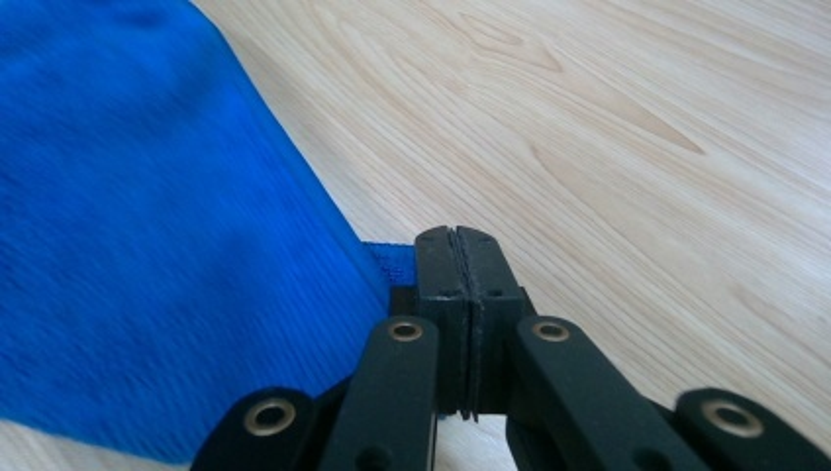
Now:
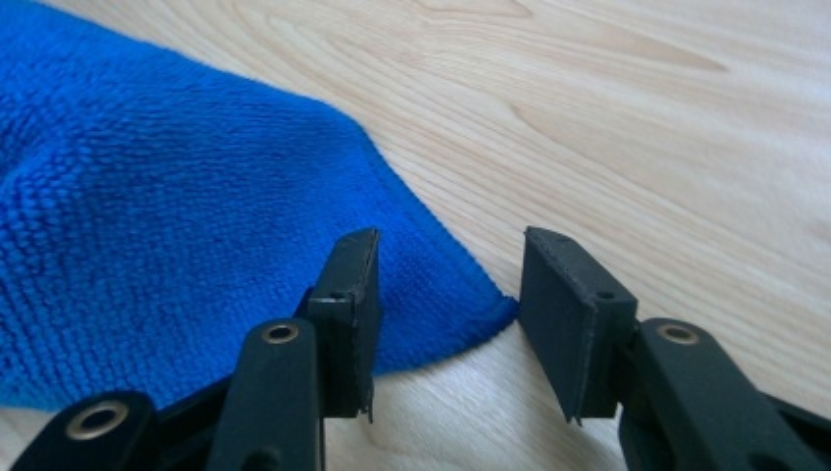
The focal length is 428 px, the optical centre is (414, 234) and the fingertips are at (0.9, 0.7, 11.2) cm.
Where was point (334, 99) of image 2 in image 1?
[388, 108]
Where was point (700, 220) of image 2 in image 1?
[656, 267]
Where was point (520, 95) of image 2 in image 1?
[540, 138]
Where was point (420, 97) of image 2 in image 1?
[460, 122]
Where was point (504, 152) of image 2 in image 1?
[519, 183]
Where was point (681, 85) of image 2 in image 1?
[666, 158]
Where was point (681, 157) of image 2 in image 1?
[652, 216]
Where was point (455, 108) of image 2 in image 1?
[487, 139]
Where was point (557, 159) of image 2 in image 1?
[559, 198]
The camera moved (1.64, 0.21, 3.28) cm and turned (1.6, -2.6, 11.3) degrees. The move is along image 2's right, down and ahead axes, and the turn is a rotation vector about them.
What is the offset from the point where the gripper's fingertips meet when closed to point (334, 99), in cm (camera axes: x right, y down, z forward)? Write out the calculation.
Same point in image 1: (388, 108)
Lens distortion: small
With the camera's turn undone = (388, 108) rotated by (-1.6, 2.6, -11.3) degrees = (385, 127)
Shift in x = 385 - 334 = 51 px
Pixels from centre = 385 - 414 = -29 px
Depth = (focal length * move right - pixels from centre * move ahead) / shift = (428 * 1.64 - (-29) * 3.28) / 51 = (701.92 - (-95.12)) / 51 = 797.04 / 51 = 15.6 cm
Right of the camera = (x - centre x) * depth / focal length = (334 - 414) * 15.6 / 428 = -2.9 cm
Down from the camera = (y - centre y) * depth / focal length = (99 - 234) * 15.6 / 428 = -4.9 cm
From the fingertips = (right, down, depth) - fingertips = (-2.9, -4.9, 15.6) - (0.9, 0.7, 11.2) = (-3.8, -5.6, 4.4) cm
Between the fingers? no
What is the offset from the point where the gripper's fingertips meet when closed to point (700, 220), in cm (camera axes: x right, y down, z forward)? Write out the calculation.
Same point in image 1: (656, 267)
Lens distortion: small, but there's too little parallax to triangulate reliably
Depth by eye ~ 11.9 cm
Right of the camera = (x - centre x) * depth / focal length = (700 - 414) * 11.9 / 428 = 8.0 cm
Down from the camera = (y - centre y) * depth / focal length = (220 - 234) * 11.9 / 428 = -0.4 cm
From the fingertips = (right, down, depth) - fingertips = (8.0, -0.4, 11.9) - (0.9, 0.7, 11.2) = (7.1, -1.1, 0.7) cm
Between the fingers? no
